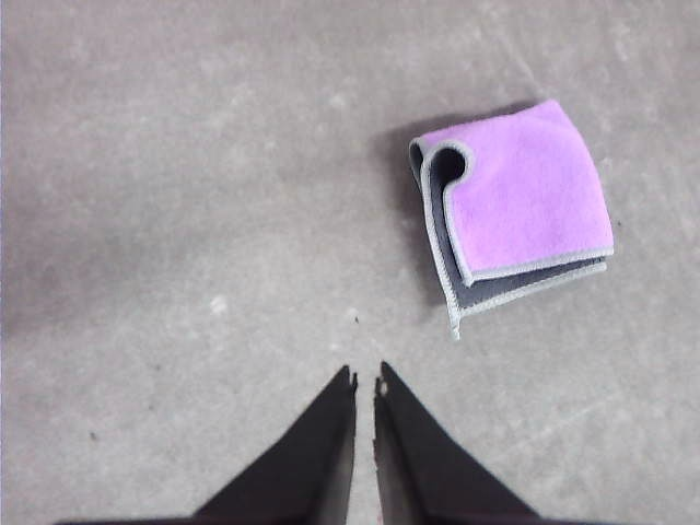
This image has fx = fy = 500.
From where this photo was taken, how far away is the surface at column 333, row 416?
9.9 centimeters, roughly.

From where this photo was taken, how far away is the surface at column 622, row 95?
39.4 centimeters, roughly.

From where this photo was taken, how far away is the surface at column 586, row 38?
39.0 centimeters, roughly.

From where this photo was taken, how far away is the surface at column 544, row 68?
37.2 centimeters, roughly.

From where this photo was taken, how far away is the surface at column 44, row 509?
23.7 centimeters, roughly.

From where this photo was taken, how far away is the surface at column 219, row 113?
29.3 centimeters, roughly.

